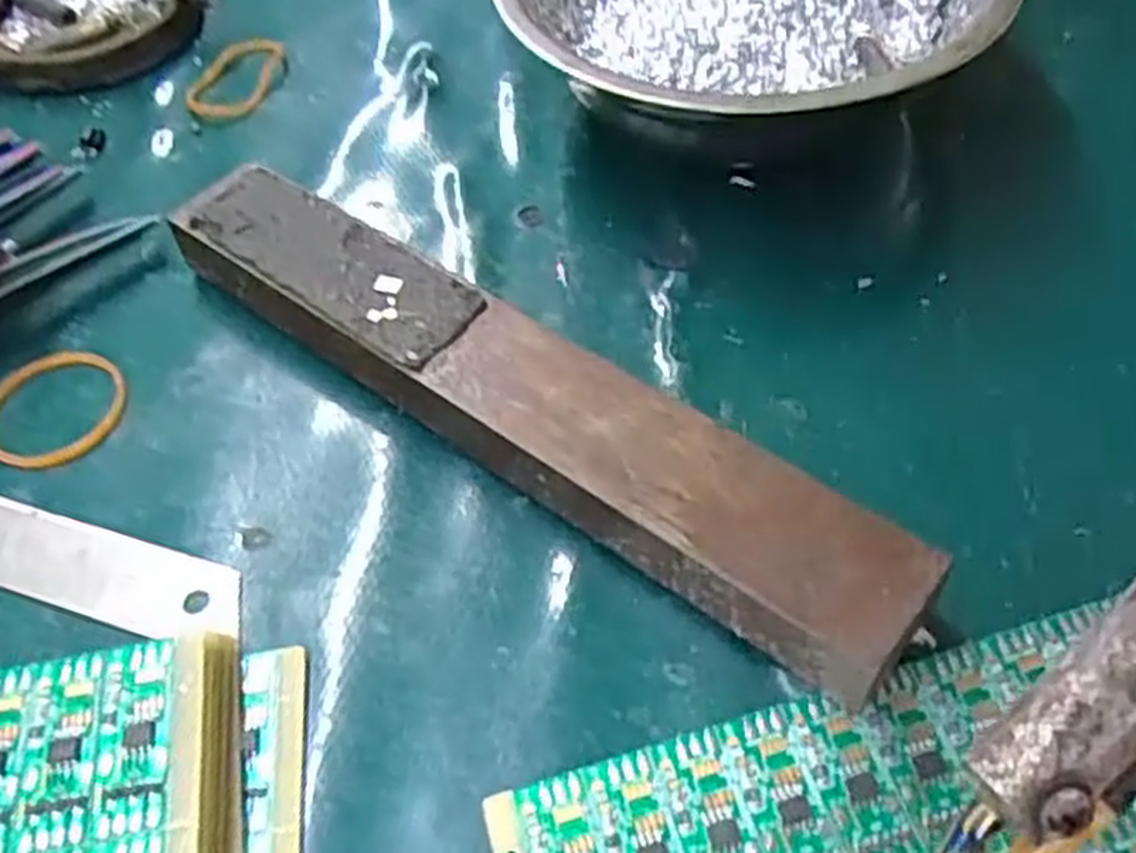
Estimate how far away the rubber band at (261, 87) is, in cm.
31.0
